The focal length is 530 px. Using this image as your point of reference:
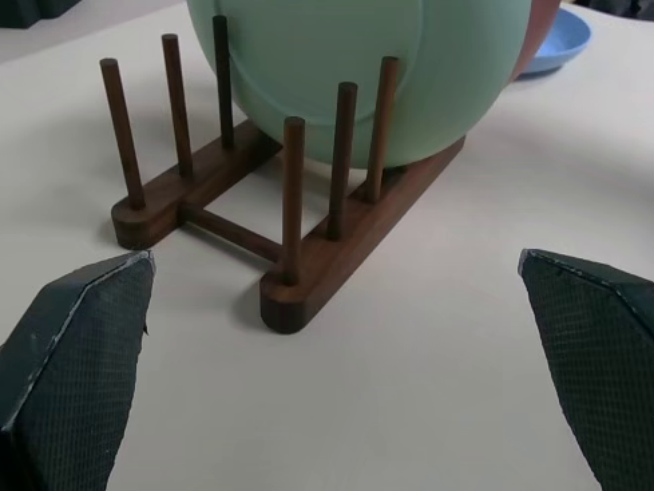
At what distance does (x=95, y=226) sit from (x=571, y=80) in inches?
15.79

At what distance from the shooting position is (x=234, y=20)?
0.276m

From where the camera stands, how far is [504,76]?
24.3 centimetres

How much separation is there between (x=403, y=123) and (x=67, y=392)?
0.721 ft

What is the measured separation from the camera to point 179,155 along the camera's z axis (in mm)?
287

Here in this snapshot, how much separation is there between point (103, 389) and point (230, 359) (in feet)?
0.486

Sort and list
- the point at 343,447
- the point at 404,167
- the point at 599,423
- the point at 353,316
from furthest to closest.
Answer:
the point at 404,167 > the point at 353,316 > the point at 343,447 > the point at 599,423

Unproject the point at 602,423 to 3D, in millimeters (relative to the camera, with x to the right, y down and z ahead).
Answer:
(40, 26, 82)

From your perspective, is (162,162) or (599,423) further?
(162,162)

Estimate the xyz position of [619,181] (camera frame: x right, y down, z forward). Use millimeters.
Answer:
(182, -40, 344)

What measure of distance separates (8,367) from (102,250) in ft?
0.727

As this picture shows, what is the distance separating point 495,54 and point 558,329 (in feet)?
0.550

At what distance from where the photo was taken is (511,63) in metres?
0.238

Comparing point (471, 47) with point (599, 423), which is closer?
point (599, 423)

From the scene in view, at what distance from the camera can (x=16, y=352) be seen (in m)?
0.063

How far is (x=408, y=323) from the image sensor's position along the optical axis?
9.61 inches

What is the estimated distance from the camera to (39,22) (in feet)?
1.706

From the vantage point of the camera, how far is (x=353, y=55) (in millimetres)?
252

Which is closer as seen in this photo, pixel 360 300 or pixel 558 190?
pixel 360 300

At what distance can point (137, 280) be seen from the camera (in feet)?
0.305

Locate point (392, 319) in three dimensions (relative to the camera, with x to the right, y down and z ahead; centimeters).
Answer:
(2.9, 3.3, 24.6)

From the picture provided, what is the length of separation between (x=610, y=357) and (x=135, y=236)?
23.4cm

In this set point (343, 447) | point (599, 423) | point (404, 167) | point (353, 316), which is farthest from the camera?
point (404, 167)
